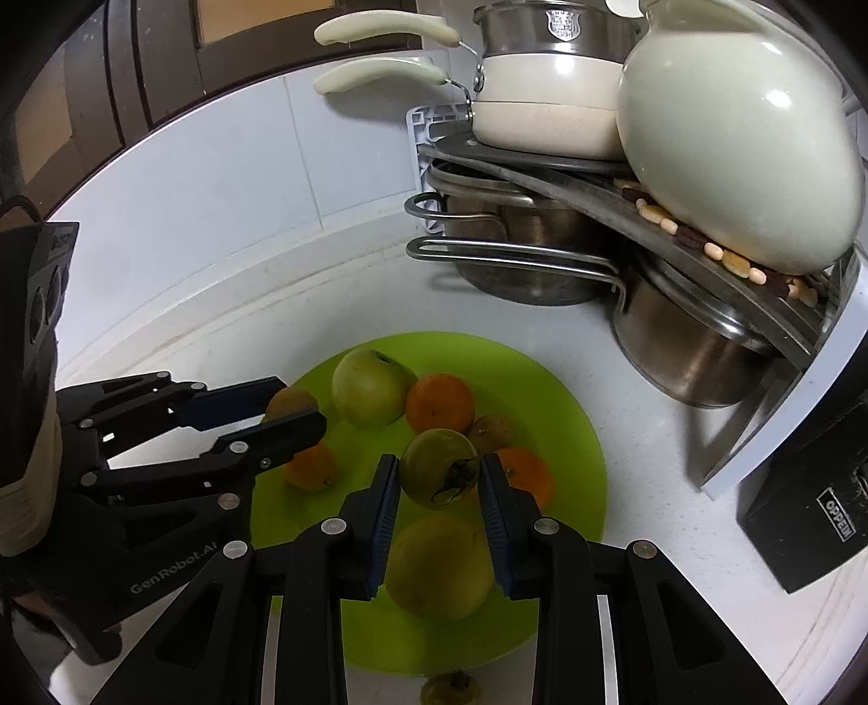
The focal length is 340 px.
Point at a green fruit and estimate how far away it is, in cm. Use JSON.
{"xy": [372, 385], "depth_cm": 19.0}
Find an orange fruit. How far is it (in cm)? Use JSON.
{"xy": [441, 400], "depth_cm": 18.4}
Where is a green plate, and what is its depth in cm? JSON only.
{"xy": [384, 637], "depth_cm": 12.2}
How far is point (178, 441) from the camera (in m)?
0.228
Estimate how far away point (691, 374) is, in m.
0.186
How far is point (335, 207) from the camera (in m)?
0.348
